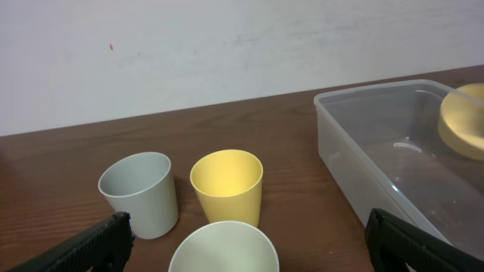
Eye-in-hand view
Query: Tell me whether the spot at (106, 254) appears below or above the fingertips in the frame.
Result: The spot at (106, 254) appears below the fingertips in the frame.
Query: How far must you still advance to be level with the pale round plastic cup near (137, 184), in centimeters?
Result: Measured along the approach axis, the fingertips are short of the pale round plastic cup near (137, 184) by 17.7 centimeters.
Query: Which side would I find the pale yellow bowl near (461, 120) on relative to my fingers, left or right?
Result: The lateral correction needed for the pale yellow bowl near (461, 120) is to the right.
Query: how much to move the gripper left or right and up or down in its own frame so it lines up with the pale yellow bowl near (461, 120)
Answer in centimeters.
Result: The in-plane displacement from the gripper axis to the pale yellow bowl near (461, 120) amounts to 27.3 centimeters right and 4.4 centimeters down.
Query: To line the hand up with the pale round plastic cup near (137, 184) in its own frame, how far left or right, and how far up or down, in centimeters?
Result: To line the gripper up with the pale round plastic cup near (137, 184) in its own frame, it should move 13.3 centimeters left and 11.7 centimeters down.
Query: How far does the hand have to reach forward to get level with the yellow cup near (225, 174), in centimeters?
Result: In the pointing direction, the distance still to close between the jaws and the yellow cup near (225, 174) is 17.8 centimeters.
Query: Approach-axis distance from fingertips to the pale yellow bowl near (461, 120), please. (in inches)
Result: In the pointing direction, the distance still to close between the jaws and the pale yellow bowl near (461, 120) is 8.4 inches.
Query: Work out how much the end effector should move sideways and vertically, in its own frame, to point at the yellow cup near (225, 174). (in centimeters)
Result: To line the gripper up with the yellow cup near (225, 174) in its own frame, it should move 2.2 centimeters left and 10.2 centimeters down.
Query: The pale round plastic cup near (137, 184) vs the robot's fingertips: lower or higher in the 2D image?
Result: The pale round plastic cup near (137, 184) is higher in the 2D image.
